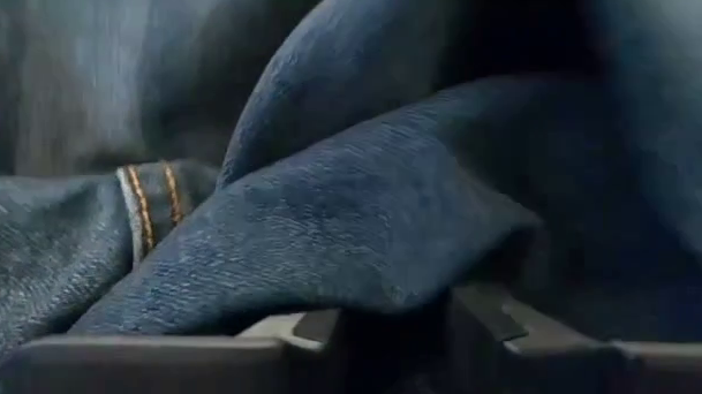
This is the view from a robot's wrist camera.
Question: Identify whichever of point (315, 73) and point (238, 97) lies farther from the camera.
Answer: point (238, 97)

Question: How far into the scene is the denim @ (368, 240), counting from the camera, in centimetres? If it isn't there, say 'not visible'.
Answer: roughly 7.9 cm

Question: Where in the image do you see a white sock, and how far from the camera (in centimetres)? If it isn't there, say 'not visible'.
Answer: not visible

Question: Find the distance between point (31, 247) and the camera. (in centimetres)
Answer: roughly 9.9 cm

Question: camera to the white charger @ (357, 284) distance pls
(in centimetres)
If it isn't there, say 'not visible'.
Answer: not visible

